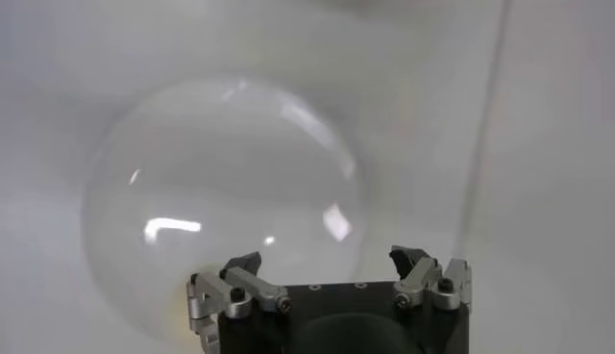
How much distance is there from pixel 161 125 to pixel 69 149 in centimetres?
10.1

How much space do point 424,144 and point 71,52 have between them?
45.0 cm

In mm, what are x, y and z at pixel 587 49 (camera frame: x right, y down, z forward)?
(456, -219, 516)

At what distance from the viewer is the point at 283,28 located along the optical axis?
1.320 ft

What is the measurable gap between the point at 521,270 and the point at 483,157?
0.642ft

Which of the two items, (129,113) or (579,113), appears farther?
(579,113)

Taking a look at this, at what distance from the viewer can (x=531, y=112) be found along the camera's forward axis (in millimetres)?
492

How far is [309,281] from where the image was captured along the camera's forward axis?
0.408 metres

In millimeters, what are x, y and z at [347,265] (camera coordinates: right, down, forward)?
(50, 110, 422)

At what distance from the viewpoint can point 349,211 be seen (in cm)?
42.0

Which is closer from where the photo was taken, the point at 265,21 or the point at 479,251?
the point at 265,21

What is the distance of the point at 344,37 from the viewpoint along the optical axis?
0.423 m

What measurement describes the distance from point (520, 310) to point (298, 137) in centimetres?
45.1

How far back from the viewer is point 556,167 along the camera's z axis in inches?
20.15

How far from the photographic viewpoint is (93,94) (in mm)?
350

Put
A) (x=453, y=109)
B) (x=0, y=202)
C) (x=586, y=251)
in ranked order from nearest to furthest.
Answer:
(x=0, y=202) < (x=453, y=109) < (x=586, y=251)

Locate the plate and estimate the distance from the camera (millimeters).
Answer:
(222, 184), 384 millimeters

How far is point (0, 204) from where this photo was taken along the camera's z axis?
1.077 feet
